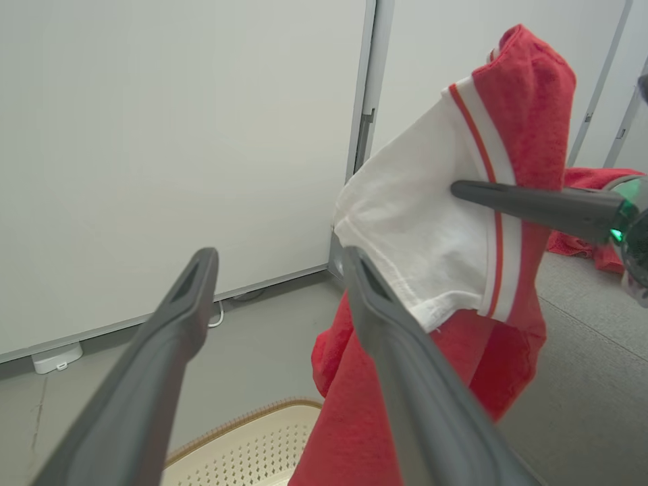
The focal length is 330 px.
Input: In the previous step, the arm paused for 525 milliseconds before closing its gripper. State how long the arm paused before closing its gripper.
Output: 525 milliseconds
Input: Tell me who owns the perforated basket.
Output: Can't tell from the photo.
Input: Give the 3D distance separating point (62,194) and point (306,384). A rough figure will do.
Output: Roughly 58 cm.
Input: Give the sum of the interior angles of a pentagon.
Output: The interior angles of a pentagon add up to 540 degrees.
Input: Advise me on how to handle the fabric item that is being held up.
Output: Grip a fold firmly, without yanking.
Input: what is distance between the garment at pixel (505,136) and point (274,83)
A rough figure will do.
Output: Roughly 56 cm.
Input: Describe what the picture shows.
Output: A dark gripper holds up a red and white piece of fabric near a cream perforated basket, with white panels and a grey floor behind and more red fabric at the right.
